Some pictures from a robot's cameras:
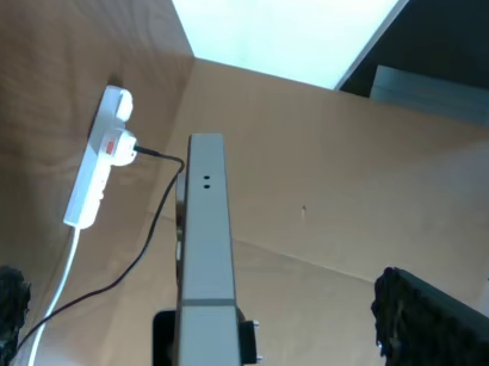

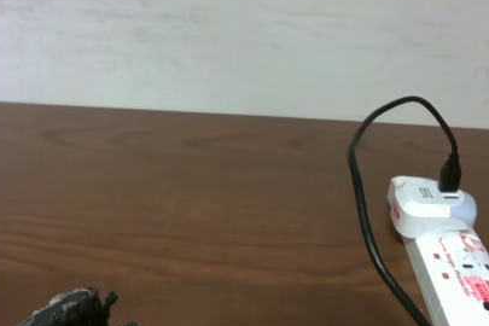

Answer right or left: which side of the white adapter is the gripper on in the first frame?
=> right
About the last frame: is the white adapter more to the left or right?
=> right
